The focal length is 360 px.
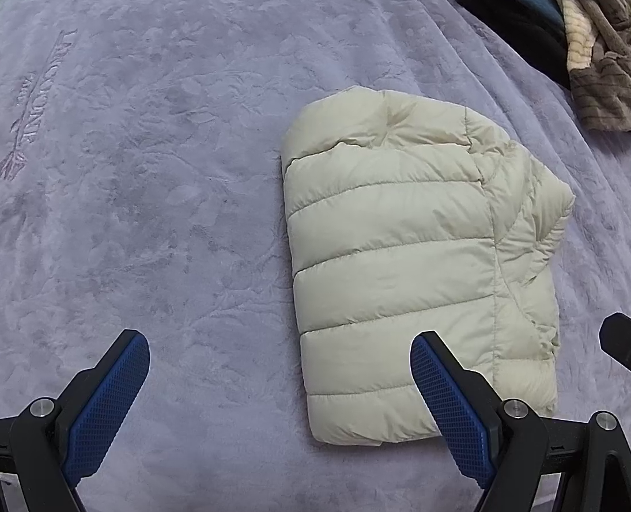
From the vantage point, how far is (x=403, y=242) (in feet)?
0.753

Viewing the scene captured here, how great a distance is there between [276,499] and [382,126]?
31.7cm

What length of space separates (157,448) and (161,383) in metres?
0.060

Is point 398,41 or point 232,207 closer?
point 232,207

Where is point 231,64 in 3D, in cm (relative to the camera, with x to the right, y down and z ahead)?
(-8.9, -21.1, 34.3)

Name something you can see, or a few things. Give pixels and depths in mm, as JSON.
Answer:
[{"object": "blanket", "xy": [138, 102], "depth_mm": 316}]

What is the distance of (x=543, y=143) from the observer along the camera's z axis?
0.383 meters

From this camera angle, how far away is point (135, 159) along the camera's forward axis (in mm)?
303

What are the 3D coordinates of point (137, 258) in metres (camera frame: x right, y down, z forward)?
(-0.155, 0.004, 0.283)

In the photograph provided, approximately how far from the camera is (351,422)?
209 mm

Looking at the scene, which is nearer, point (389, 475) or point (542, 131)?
point (389, 475)

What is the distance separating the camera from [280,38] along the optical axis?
0.361 metres

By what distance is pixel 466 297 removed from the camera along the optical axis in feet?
0.734

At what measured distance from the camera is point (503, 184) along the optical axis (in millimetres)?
239

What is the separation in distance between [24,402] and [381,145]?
40.1cm

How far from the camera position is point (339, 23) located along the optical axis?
1.240 feet

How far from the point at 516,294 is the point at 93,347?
1.140ft
